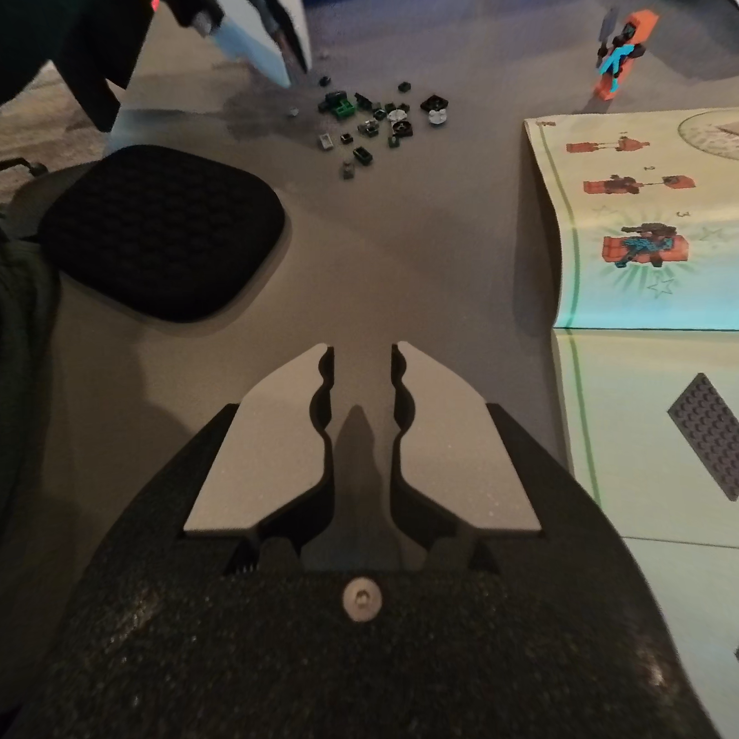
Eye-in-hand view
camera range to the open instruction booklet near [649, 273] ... 16.7 centimeters
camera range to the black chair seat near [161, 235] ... 22.2 centimeters
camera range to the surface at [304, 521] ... 7.0 centimeters
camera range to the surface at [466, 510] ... 6.7 centimeters
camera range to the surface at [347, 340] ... 19.7 centimeters
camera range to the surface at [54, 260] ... 23.2 centimeters
